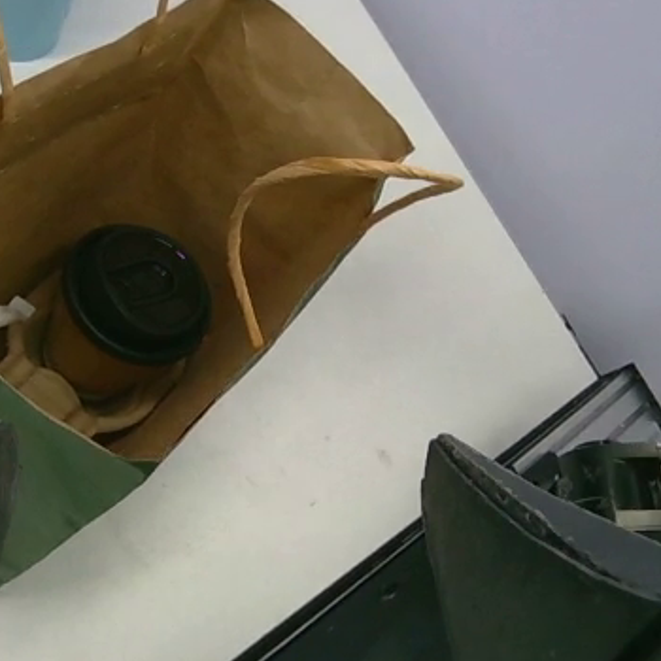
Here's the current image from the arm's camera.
Is the black lid at <138, 299> under 20 cm wide? (Y/N)
=> Y.
In camera terms, the target is the bag at <214, 110>: what left/right, up/down and forward/back move should the black lid at <138, 299> make to get there?
=> 4.2 cm to the right, 9.1 cm up and 3.3 cm back.
